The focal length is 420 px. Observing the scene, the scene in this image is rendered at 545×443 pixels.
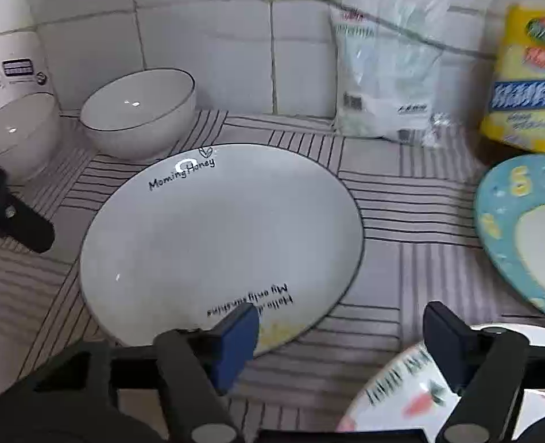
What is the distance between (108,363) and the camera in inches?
3.24

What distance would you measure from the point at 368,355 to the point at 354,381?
2.0 cm

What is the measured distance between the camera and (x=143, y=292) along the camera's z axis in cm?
28.7

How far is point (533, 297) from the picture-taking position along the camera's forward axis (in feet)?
0.814

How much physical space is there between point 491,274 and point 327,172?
14.7 centimetres

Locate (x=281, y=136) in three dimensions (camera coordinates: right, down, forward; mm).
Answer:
(8, -85, 427)

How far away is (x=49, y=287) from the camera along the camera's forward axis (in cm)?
31.8

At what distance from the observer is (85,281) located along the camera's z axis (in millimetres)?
272

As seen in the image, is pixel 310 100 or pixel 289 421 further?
pixel 310 100

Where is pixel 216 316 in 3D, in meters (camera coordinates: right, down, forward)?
(-0.037, 0.061, 0.274)

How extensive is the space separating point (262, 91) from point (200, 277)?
0.237 metres

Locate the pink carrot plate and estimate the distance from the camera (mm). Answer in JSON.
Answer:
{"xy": [402, 395], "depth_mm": 211}

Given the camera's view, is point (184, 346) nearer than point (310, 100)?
Yes

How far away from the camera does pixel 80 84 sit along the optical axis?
19.18 inches

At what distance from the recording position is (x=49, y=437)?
2.12 inches

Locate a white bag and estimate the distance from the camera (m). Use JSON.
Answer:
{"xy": [388, 65], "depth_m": 0.343}

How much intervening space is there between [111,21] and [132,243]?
0.270 m

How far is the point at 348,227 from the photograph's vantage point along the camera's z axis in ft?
0.963

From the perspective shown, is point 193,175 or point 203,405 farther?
point 193,175
